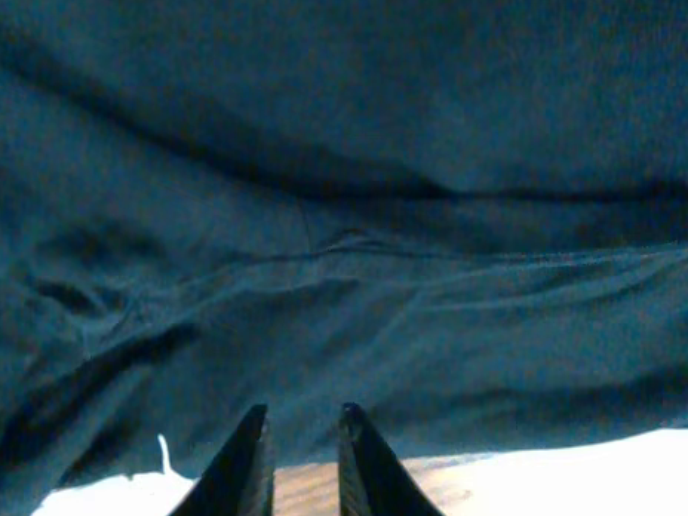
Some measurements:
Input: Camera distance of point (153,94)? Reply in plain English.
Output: The image puts point (153,94) at a depth of 13.3 centimetres.
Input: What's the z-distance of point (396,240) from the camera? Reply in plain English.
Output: The range from the camera to point (396,240) is 14.3 centimetres.
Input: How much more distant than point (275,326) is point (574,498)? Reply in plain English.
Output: Subtracting the depth of point (275,326) from that of point (574,498) gives 4.4 centimetres.
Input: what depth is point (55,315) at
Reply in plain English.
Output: From the viewpoint of this photo, point (55,315) is 13.5 centimetres away.
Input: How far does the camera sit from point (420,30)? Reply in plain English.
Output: Point (420,30) lies at roughly 14.3 centimetres from the camera.
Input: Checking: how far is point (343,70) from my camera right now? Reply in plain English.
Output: The distance from the camera to point (343,70) is 14.3 centimetres.
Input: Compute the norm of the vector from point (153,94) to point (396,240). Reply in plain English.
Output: The Euclidean distance from point (153,94) to point (396,240) measures 8.2 centimetres.
